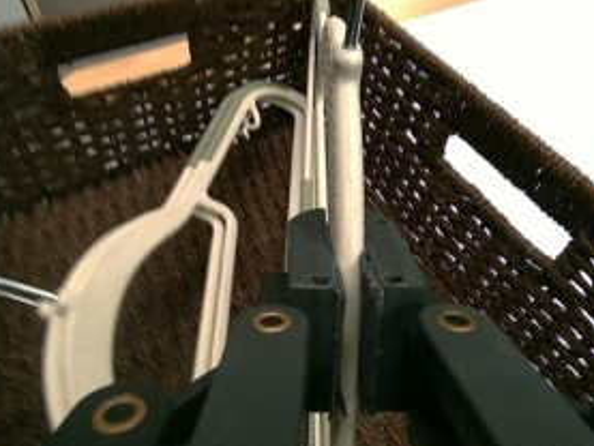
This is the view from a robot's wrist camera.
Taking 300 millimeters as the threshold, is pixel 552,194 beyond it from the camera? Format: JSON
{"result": false}
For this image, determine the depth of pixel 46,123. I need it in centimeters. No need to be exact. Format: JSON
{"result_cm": 27}
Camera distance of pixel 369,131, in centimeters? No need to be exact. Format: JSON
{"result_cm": 30}
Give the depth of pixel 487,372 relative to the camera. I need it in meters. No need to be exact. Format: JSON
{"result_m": 0.06}
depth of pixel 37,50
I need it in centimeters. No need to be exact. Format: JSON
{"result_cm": 24}
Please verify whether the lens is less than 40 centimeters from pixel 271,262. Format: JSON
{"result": true}
